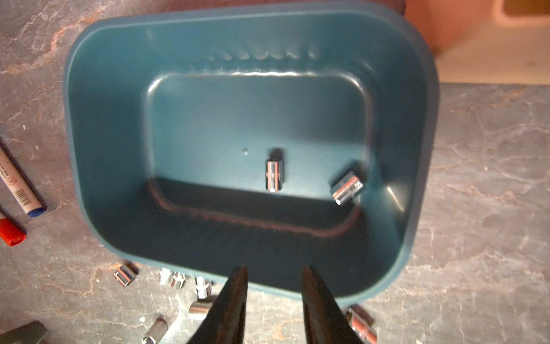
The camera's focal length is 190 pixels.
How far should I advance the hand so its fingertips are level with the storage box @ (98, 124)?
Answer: about 9.9 centimeters
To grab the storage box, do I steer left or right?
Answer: left
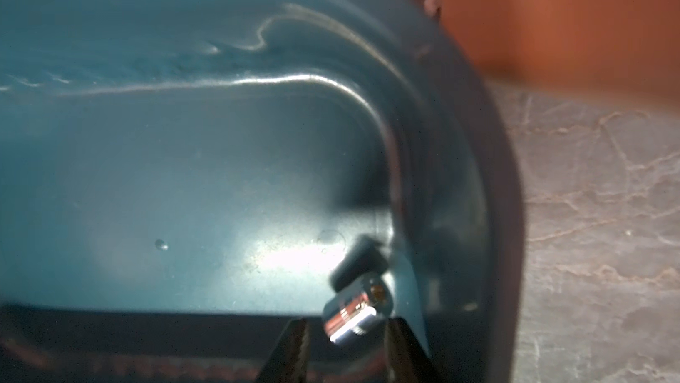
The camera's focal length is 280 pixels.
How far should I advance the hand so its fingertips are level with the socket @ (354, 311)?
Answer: about 1.7 centimeters
